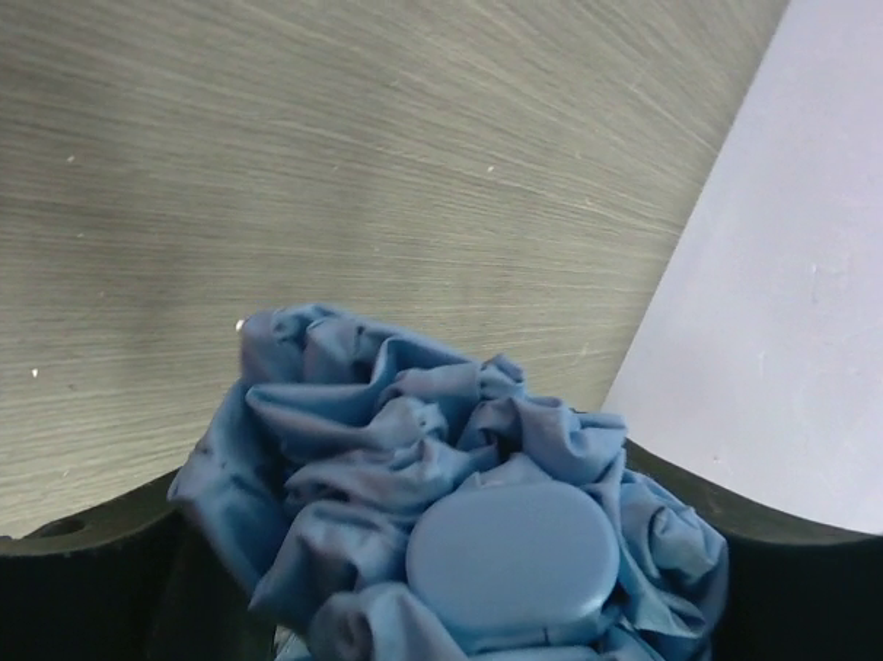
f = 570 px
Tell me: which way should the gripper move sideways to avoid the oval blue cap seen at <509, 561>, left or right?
Left
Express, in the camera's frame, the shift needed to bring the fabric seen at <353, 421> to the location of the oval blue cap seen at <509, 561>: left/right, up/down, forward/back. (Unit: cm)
Right 2 centimetres; down 1 centimetre; back 2 centimetres
